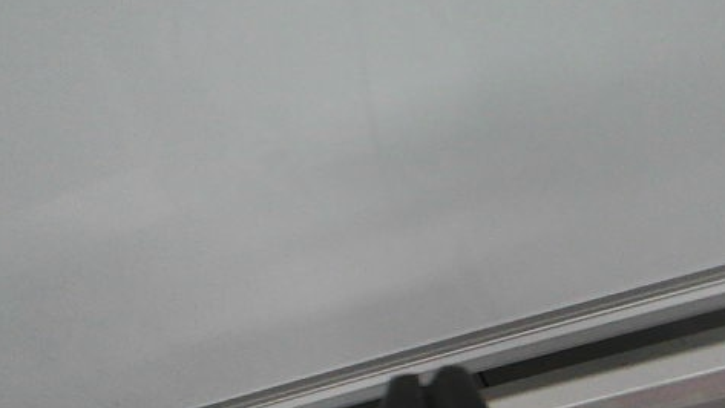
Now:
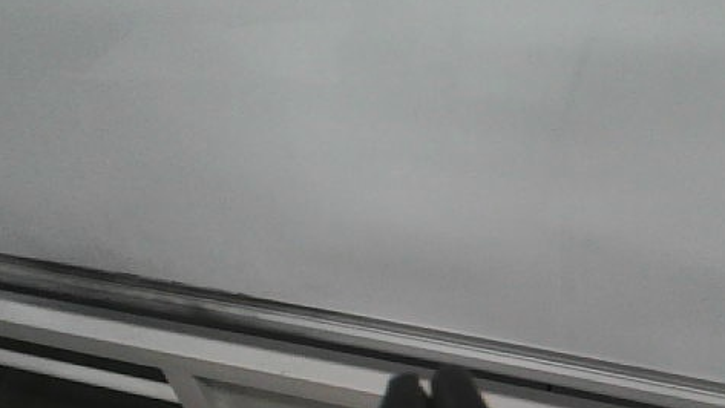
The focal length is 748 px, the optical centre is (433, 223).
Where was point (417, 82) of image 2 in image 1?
[95, 130]
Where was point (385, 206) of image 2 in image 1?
[146, 279]
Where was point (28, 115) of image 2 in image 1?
out of view
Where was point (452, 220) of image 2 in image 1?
[221, 263]
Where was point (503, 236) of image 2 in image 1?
[279, 258]
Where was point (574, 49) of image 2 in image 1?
[221, 29]
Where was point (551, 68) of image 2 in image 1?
[211, 58]
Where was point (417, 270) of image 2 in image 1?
[220, 334]
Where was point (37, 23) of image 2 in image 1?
out of view
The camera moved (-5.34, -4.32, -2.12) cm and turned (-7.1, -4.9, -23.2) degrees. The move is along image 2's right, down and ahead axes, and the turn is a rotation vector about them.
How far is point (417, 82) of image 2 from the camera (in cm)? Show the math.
In image 1: (95, 130)
Lens distortion: small
Corrected for the turn = (95, 130) rotated by (7.1, 4.9, 23.2) degrees = (240, -74)
Shift in x = 240 - 417 = -177 px
Pixels from centre = 240 - 433 = -193 px
Depth = (focal length * move right - pixels from centre * move ahead) / shift = (748 * (-5.34) - (-193) * (-2.12)) / (-177) = (-3994.32 - 409.16) / (-177) = -4403.48 / (-177) = 24.9 cm
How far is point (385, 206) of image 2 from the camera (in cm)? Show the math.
In image 1: (146, 279)
Lens distortion: small
Corrected for the turn = (146, 279) rotated by (7.1, 4.9, 23.2) degrees = (233, 86)
Shift in x = 233 - 385 = -152 px
Pixels from centre = 233 - 433 = -200 px
Depth = (focal length * move right - pixels from centre * move ahead) / shift = (748 * (-5.34) - (-200) * (-2.12)) / (-152) = (-3994.32 - 424) / (-152) = -4418.32 / (-152) = 29.1 cm
